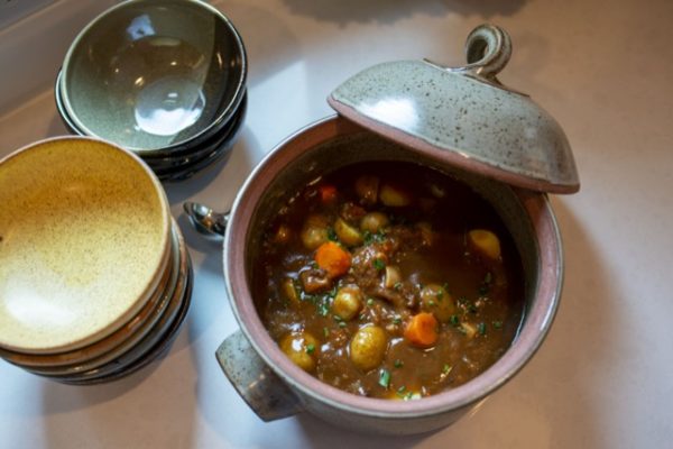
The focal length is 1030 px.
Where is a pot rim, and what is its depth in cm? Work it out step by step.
Location: (381, 405)
Endpoints: (223, 247), (543, 338)
Size in the image = √((543 - 223)² + (338 - 247)²) = 333 px
Physical size ≈ 23.6 cm
Distance = focal length · physical size / size in the image = 1030 · 23.6 / 333 = 73.0 cm
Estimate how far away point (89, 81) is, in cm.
95.8
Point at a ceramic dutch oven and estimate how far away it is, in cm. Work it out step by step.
Location: (434, 139)
Endpoints: (263, 419), (508, 38)
Size in the image = √((508 - 263)² + (419 - 38)²) = 453 px
Physical size ≈ 32.8 cm
Distance = focal length · physical size / size in the image = 1030 · 32.8 / 453 = 74.6 cm
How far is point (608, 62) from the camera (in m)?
1.02
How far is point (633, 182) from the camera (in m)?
0.95
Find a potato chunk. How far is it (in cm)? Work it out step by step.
Location: (368, 347)
Endpoints: (361, 369), (376, 326)
Size in the image = √((376 - 361)² + (369 - 326)²) = 46 px
Physical size ≈ 3.5 cm
Distance = focal length · physical size / size in the image = 1030 · 3.5 / 46 = 78.4 cm
